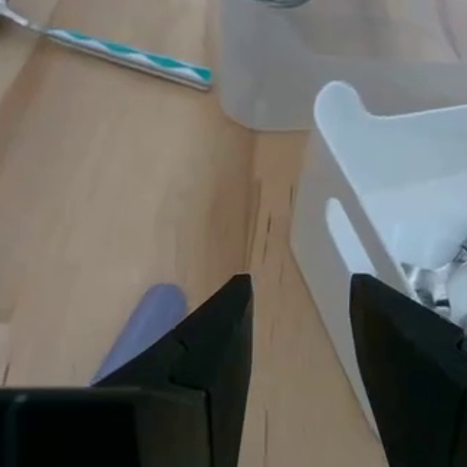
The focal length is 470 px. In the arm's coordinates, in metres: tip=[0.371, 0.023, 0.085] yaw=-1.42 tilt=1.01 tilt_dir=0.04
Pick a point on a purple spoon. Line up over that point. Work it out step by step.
Purple spoon: at (135, 334)
Where the gripper would land: (250, 398)
Offset right in the image ≈ -0.048 m
Offset up in the image ≈ 0.022 m
Image right, in the arm's axes = (cos(yaw), sin(yaw)) = (cos(-1.42), sin(-1.42)) = (0.150, -0.989)
Image up, in the arm's axes = (-sin(yaw), cos(yaw)) = (0.989, 0.150)
Move = offset right × image right + offset up × image up = -0.048 × (0.150, -0.989) + 0.022 × (0.989, 0.150) = (0.015, 0.051) m
New position = tip + move = (0.371, 0.023) + (0.015, 0.051) = (0.386, 0.074) m
Distance to move = √(0.015² + 0.051²) = 0.053 m
Lined up before the move (within 0.02 m)? 0.053 ≥ 0.02, so no
